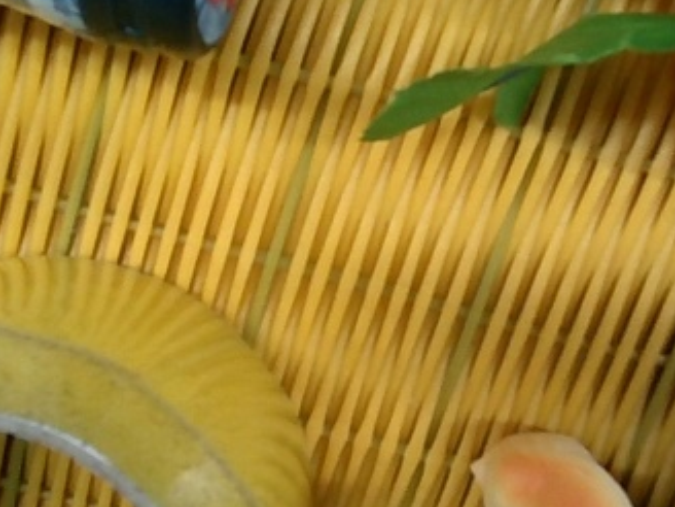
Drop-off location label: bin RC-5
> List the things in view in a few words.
Yellow ring, green leaf, pale orange-tinted object, dark object, woven mat
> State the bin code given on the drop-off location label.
RC-5
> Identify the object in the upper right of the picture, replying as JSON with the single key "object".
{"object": "green leaf"}
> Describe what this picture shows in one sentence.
A slatted yellow woven surface is seen close up, with a ribbed yellow ring-shaped object, a green leaf-like piece, a pale orange-tinted object and part of a dark object around the edges.
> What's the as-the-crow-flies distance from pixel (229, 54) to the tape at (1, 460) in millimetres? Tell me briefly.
I'd say 107mm.
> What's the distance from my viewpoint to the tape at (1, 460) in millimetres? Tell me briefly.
That's 185mm.
